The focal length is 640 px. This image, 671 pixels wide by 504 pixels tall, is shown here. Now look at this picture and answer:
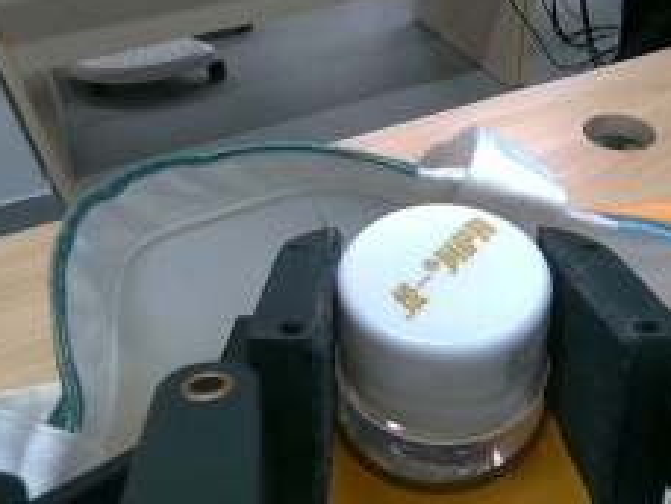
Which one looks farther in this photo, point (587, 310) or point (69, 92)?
point (69, 92)

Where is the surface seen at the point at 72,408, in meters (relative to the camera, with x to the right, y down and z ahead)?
(-0.056, 0.034, 0.141)

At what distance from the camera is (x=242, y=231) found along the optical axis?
7.07 inches

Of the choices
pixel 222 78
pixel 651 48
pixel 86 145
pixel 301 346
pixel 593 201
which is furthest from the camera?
pixel 222 78

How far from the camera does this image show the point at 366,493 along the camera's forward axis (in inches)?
3.42

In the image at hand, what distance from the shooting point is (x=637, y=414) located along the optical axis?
7.0cm

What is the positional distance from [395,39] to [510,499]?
2.066 metres

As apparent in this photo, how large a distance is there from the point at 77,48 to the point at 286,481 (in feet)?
4.517

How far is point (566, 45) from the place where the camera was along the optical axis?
176.9 cm

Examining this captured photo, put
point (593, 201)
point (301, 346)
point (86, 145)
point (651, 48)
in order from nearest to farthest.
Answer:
point (301, 346)
point (593, 201)
point (651, 48)
point (86, 145)

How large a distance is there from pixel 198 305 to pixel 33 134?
1291 millimetres

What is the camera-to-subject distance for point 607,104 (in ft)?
1.529

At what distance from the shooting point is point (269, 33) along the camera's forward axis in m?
2.125

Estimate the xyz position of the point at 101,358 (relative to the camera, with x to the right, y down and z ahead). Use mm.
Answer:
(-58, 26, 162)

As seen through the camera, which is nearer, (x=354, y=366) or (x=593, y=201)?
(x=354, y=366)

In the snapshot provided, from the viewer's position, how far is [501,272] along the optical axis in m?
0.086

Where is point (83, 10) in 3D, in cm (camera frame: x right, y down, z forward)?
(-48.2, -46.4, 124.7)

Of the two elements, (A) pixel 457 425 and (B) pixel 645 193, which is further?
(B) pixel 645 193

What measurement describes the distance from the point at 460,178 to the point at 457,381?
0.076 m

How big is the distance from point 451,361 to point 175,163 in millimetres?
102

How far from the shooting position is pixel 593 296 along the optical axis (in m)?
0.077

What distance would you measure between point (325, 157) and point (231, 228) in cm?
3.9

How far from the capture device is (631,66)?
0.509 m
